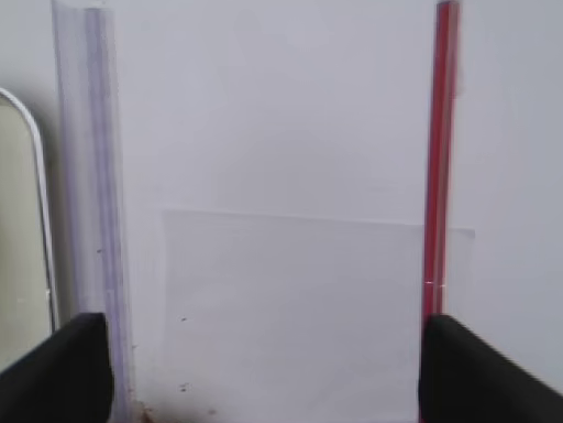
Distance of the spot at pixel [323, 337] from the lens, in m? About 0.282 m.
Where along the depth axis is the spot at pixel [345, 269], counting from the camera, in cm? Around 27.5 cm.
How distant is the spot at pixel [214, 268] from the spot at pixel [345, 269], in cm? I'd say 6.7 cm.
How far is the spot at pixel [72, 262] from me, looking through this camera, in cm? Maybe 27.5 cm.
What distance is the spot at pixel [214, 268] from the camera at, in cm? About 27.5 cm.
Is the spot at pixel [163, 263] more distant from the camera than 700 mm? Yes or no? No
